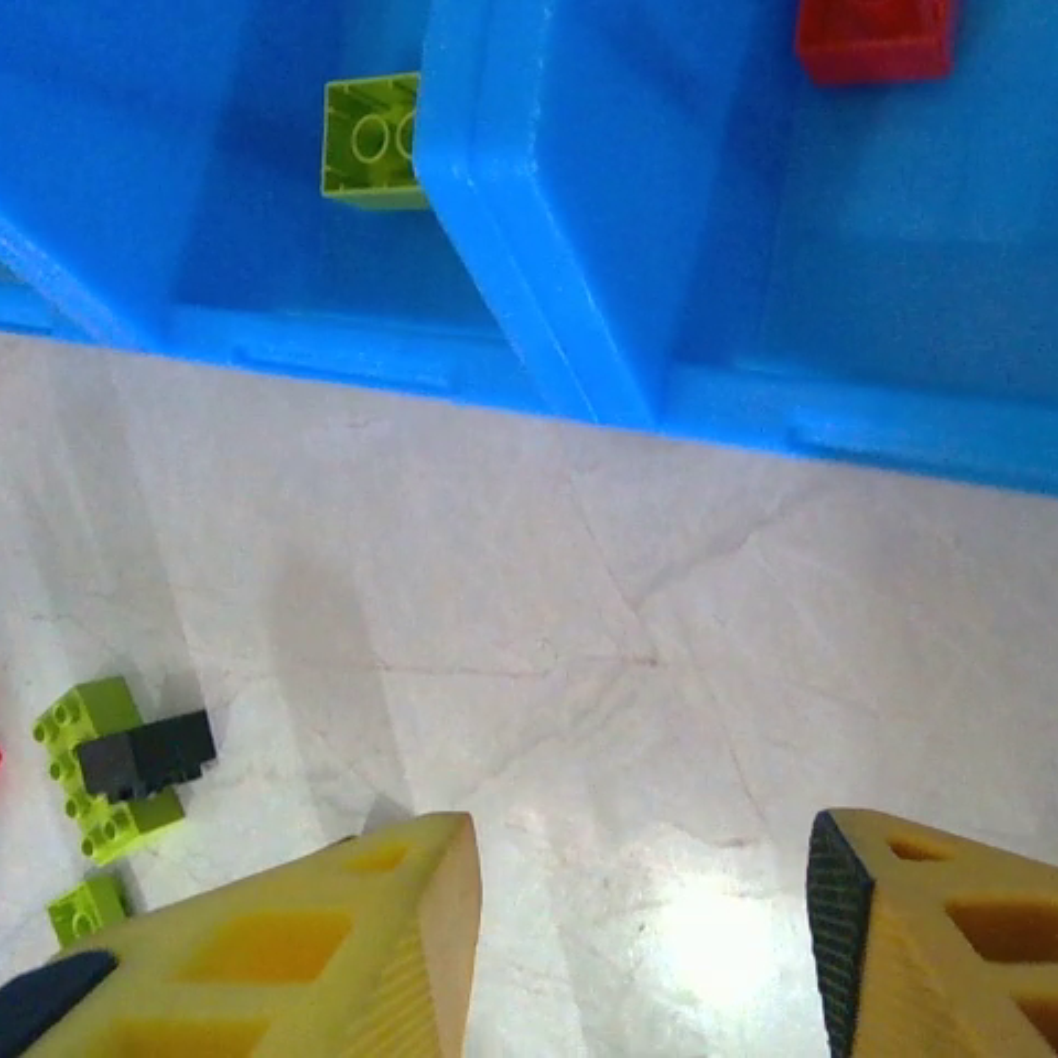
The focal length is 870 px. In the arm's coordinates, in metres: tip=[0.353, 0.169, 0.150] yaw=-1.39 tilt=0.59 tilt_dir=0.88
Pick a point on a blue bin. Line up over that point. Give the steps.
Blue bin: at (1050, 270)
Where the gripper would land: (859, 660)
Gap right in the picture ~ 0.044 m
Gap up in the picture ~ 0.092 m
Picture right, in the arm's axes = (cos(yaw), sin(yaw)) = (cos(-1.39), sin(-1.39)) = (0.180, -0.984)
Picture up, in the arm's axes = (-sin(yaw), cos(yaw)) = (0.984, 0.180)
Move = gap right * picture right + gap up * picture up = 0.044 * (0.180, -0.984) + 0.092 * (0.984, 0.180) = (0.098, -0.027) m
Target = tip + move = (0.353, 0.169) + (0.098, -0.027) = (0.451, 0.142) m
Length of the move = sqrt(0.098**2 + (-0.027)**2) = 0.102 m
Lined up already (within 0.02 m)? 0.102 >= 0.02, so no
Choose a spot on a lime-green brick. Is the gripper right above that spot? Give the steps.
Lime-green brick: at (95, 904)
Where the gripper would land: (859, 660)
Gap right in the picture ~ -0.296 m
Gap up in the picture ~ -0.115 m
Picture right, in the arm's axes = (cos(yaw), sin(yaw)) = (cos(-1.39), sin(-1.39)) = (0.180, -0.984)
Picture up, in the arm's axes = (-sin(yaw), cos(yaw)) = (0.984, 0.180)
Move = gap right * picture right + gap up * picture up = -0.296 * (0.180, -0.984) + (-0.115) * (0.984, 0.180) = (-0.166, 0.271) m
Target = tip + move = (0.353, 0.169) + (-0.166, 0.271) = (0.187, 0.440) m
Length of the move = sqrt((-0.166)**2 + 0.271**2) = 0.318 m
Lined up (within 0.02 m)? 0.318 >= 0.02, so no
